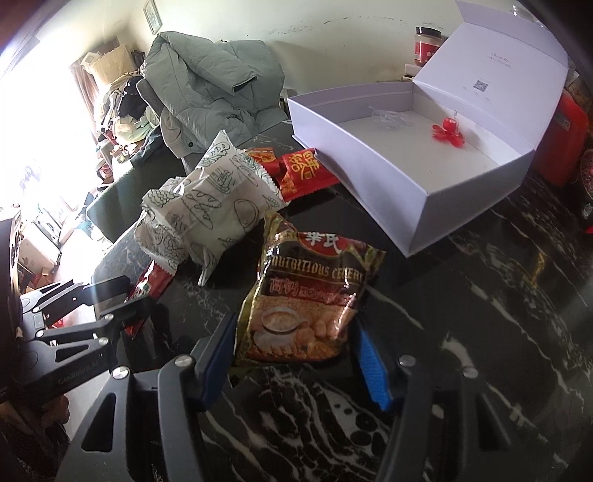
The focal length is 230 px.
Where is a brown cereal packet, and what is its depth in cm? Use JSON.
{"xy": [297, 312], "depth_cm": 11.0}
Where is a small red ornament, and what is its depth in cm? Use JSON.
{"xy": [449, 132], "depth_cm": 22.2}
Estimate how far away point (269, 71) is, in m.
0.62
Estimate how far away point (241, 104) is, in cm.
65.9
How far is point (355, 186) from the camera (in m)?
0.18
